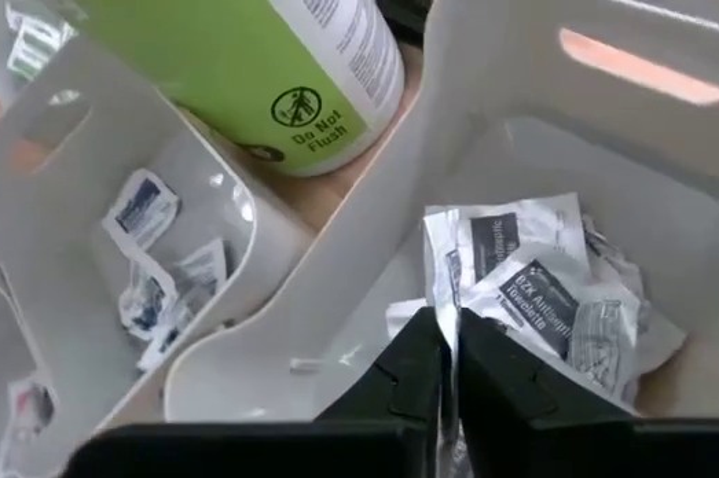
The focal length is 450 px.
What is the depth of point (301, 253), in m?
0.189
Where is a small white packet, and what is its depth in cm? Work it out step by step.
Pixel: (140, 217)
Edges: (114, 239), (164, 185)
Size in pixels = √((164 - 114)² + (239 - 185)²) = 74 px
Actual size ≈ 5.0 cm
Distance = focal length · actual size / size in pixels = 450 · 5.0 / 74 = 30.4 cm
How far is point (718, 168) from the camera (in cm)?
16.4
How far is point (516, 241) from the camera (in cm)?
18.5
